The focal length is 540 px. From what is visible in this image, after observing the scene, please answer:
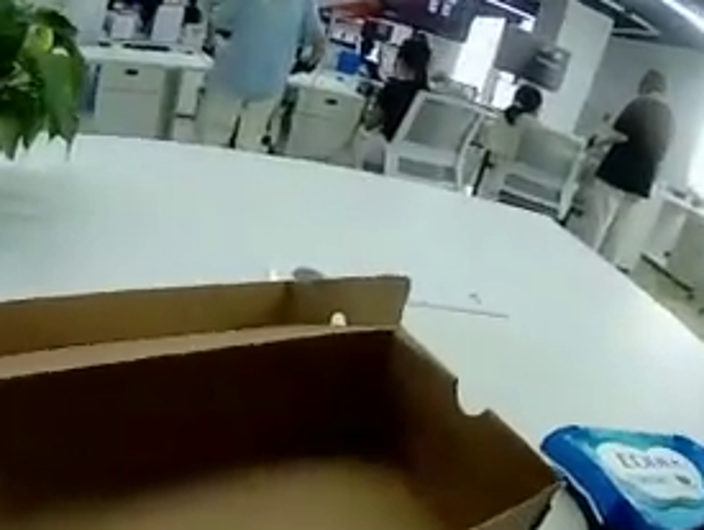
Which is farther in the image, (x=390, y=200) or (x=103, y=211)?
(x=390, y=200)

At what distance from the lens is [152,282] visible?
512 mm

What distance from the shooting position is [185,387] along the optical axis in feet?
0.924

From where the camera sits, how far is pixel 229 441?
31.4 centimetres

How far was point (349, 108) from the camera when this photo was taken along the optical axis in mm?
2960

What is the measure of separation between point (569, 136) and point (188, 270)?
297.4cm

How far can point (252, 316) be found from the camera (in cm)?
45.4

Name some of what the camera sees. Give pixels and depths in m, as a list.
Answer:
- open brown cardboard shoe box (211,467): 0.311 m

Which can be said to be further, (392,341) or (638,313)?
(638,313)

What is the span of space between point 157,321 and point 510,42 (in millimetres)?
3318

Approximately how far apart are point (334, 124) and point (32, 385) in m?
2.888

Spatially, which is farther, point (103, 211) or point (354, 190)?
point (354, 190)

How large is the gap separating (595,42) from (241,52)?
4228mm

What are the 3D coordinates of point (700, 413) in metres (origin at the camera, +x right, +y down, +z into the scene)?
(0.420, 0.166, 0.536)

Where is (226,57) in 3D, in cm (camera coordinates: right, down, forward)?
(-63.9, -106.1, 254.8)

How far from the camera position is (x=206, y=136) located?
2791 mm

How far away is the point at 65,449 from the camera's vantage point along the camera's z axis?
0.818ft

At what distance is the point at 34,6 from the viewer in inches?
19.81
